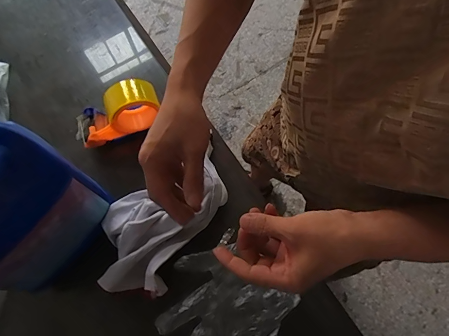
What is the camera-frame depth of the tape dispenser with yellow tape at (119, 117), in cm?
58.7
